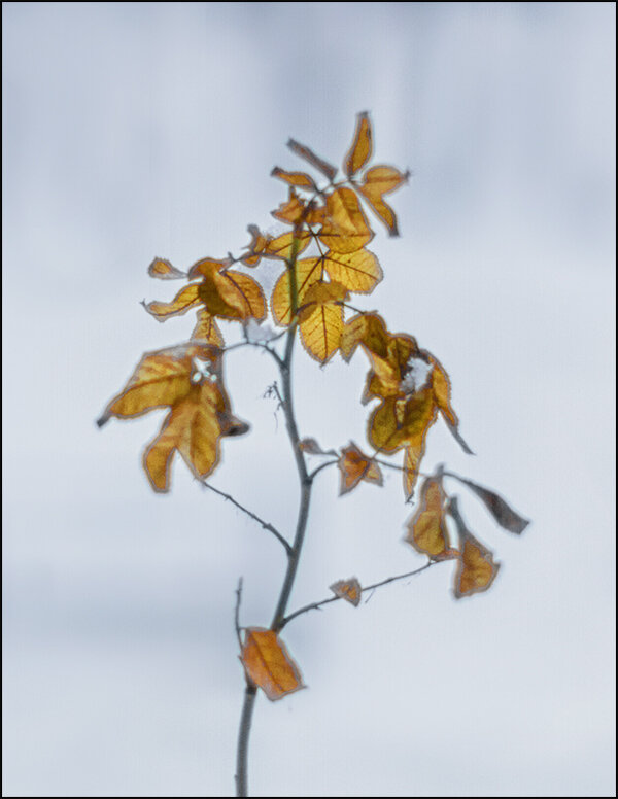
Teleop here, how wide is the brown leaf near (186, 405) so I can set the jaws? Use inches.
~2 in.
Where along the depth axis is the curled leaf near (270, 663), counting from the camera? Use inches.
~21 in.
What's the overall length of the slender stem near (251, 515)? Use inches.
~2 in.
width check, the curled leaf near (270, 663) vs 2 in: is it wider
No.
